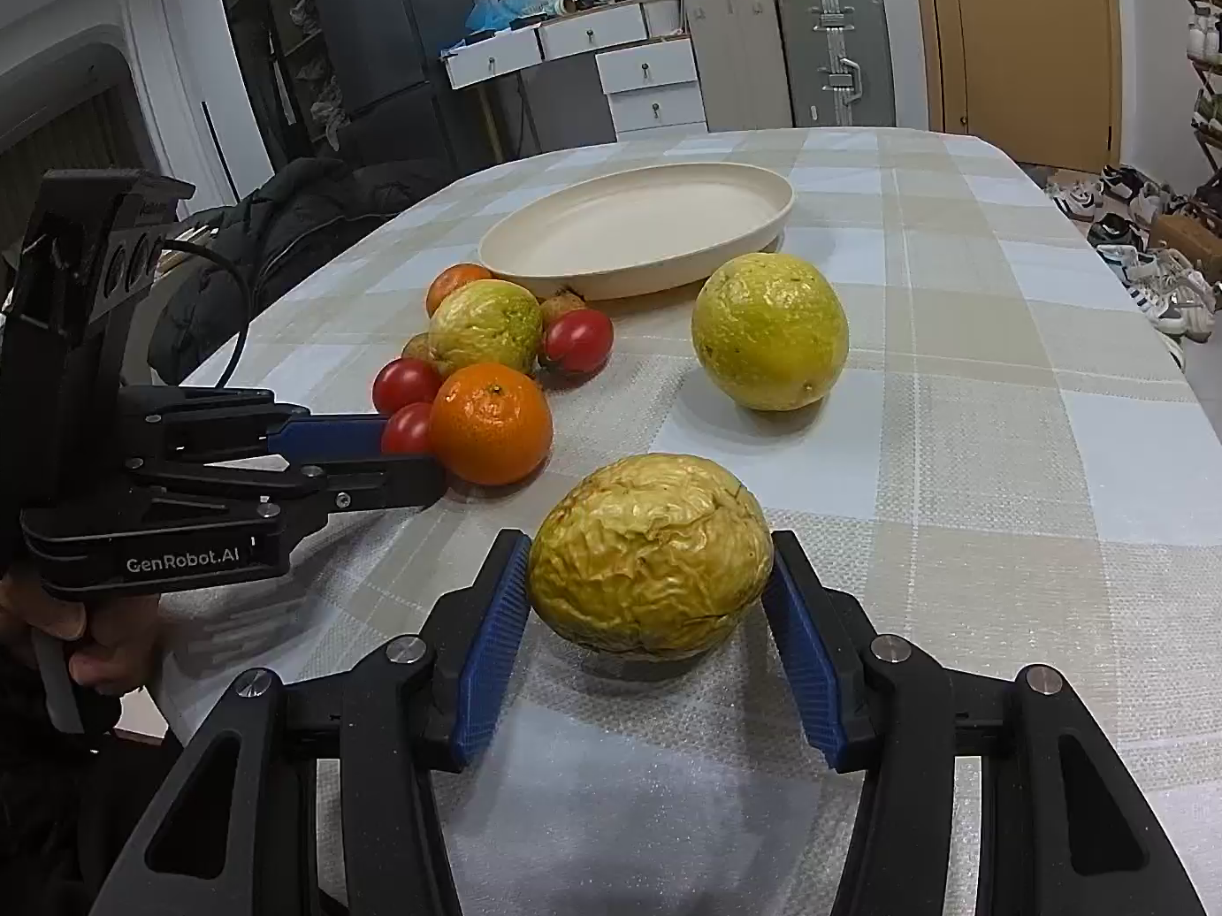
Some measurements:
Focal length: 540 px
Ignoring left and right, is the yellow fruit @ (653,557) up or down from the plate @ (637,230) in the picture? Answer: down
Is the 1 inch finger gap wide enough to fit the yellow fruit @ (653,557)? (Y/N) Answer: N.
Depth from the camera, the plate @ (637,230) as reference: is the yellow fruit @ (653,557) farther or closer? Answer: closer
